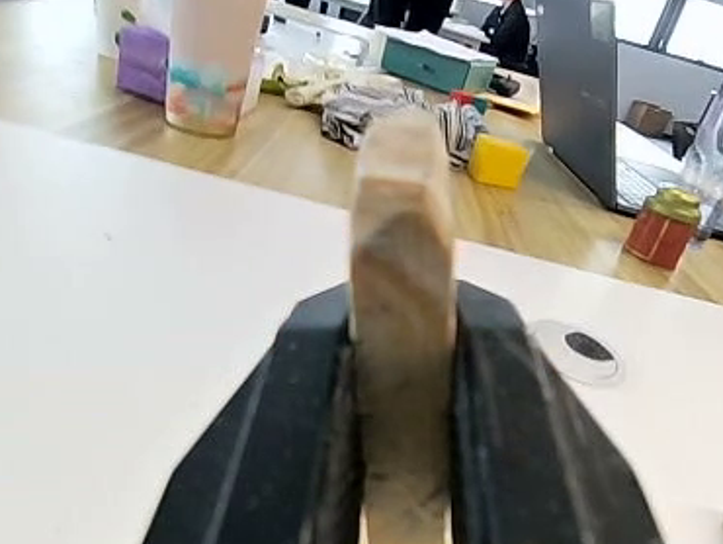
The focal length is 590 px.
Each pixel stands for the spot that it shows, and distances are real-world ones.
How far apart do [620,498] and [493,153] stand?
0.599 metres

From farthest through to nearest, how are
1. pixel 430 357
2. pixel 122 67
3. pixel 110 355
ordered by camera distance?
pixel 122 67, pixel 110 355, pixel 430 357

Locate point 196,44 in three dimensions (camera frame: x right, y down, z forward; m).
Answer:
(-0.141, -0.196, 0.506)

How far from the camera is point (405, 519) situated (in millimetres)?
85

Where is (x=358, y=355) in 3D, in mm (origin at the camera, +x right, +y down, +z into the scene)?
(0, 10, 72)

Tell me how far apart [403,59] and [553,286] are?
32.06 inches

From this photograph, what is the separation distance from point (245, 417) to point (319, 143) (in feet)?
1.808

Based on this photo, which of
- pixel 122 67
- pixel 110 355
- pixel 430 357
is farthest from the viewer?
pixel 122 67

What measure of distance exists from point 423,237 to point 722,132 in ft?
2.177

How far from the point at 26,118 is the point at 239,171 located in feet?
0.529

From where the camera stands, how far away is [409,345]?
0.070 meters

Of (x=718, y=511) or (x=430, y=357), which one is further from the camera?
(x=718, y=511)

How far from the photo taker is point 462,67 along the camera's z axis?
1062 mm

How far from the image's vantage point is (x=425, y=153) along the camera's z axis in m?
0.070

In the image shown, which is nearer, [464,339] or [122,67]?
[464,339]

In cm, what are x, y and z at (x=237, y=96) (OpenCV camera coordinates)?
(-11.3, -16.0, 53.9)

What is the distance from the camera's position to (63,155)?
0.393 metres

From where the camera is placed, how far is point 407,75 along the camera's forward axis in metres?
1.115

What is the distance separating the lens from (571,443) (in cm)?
6.0

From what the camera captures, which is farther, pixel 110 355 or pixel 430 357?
pixel 110 355

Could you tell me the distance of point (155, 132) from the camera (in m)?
0.504

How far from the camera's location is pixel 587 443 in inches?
2.39

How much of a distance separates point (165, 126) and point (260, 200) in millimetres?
175
